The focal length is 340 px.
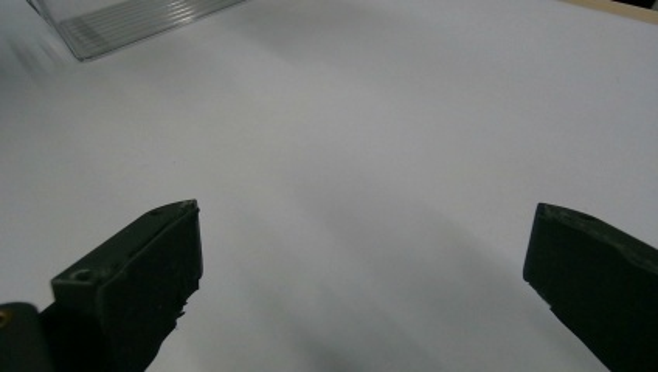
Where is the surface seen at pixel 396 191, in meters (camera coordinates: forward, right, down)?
(0.183, 0.037, 0.003)

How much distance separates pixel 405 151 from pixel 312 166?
56 millimetres

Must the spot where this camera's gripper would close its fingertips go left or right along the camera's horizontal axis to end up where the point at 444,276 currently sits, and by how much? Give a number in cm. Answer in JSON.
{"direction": "right", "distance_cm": 4.3}

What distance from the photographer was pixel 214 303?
0.148 m

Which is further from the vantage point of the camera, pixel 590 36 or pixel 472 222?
pixel 590 36

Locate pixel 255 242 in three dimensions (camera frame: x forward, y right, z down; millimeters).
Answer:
(166, -36, 28)

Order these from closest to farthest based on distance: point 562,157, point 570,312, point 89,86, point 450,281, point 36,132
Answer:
point 570,312
point 450,281
point 562,157
point 36,132
point 89,86

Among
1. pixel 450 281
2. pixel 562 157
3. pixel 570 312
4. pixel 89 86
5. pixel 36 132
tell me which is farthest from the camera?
pixel 89 86

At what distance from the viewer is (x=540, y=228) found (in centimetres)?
8.3

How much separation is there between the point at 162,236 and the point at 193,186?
128mm

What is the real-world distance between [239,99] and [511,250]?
7.65 inches

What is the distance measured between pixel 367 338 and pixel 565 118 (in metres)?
0.188

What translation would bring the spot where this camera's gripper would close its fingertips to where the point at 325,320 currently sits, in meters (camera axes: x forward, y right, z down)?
(0.028, -0.010, 0.050)

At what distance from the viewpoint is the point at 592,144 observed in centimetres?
19.8

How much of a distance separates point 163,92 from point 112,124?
0.043 m

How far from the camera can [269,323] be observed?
141 mm

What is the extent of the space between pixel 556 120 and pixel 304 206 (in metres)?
0.170

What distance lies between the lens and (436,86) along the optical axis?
0.242m

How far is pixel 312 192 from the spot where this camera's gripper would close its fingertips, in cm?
7.4

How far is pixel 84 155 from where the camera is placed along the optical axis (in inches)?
8.36

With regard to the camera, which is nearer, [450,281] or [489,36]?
[450,281]

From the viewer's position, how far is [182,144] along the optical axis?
0.702 feet

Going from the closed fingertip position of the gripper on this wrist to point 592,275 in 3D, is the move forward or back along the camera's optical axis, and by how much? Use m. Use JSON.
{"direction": "back", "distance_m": 0.041}

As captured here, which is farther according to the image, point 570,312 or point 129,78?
point 129,78

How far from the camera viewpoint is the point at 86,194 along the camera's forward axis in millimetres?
192

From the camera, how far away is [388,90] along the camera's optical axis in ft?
0.790

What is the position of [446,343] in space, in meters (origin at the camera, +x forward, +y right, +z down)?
(0.133, 0.046, 0.062)
